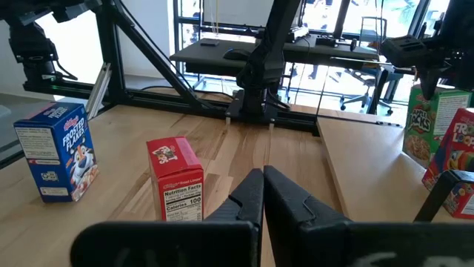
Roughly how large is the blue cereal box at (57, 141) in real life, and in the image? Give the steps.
True size ≈ 12.8 cm
Endpoints: (45, 107), (79, 198)
Size in the image = √((79 - 45)² + (198 - 107)²) = 97 px
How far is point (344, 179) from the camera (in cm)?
35.6
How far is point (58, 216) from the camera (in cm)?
30.5
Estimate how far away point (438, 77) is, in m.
0.326
